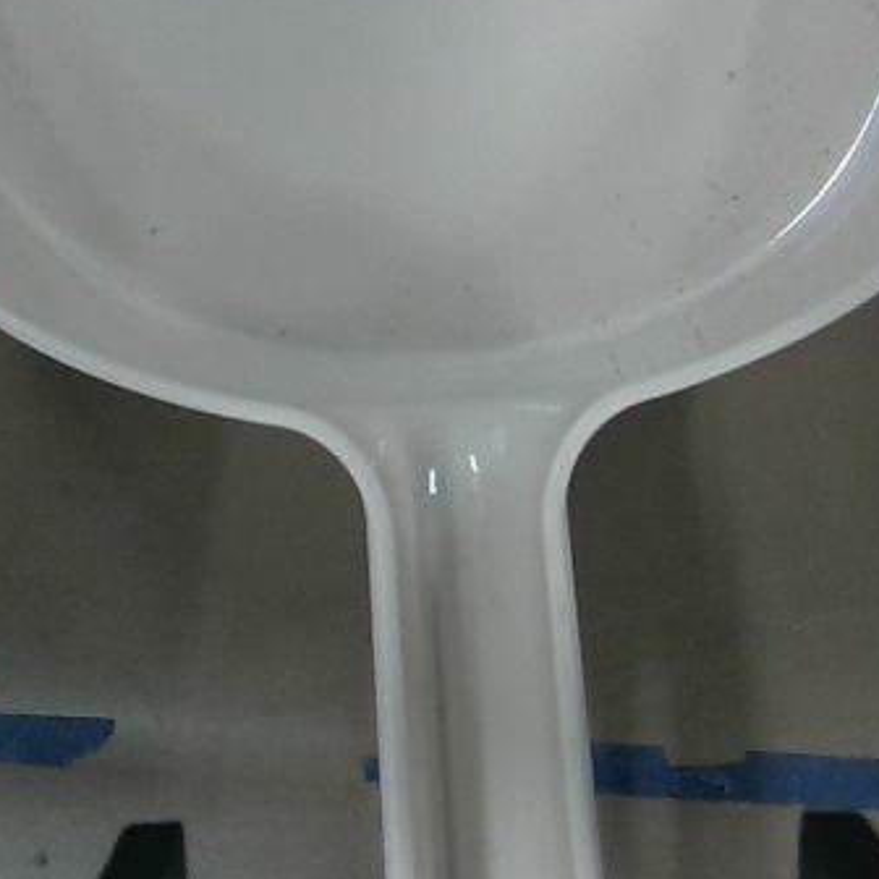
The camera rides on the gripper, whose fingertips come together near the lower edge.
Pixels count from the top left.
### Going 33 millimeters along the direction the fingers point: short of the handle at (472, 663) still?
no

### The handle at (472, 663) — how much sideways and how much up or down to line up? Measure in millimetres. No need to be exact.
left: 1; up: 22

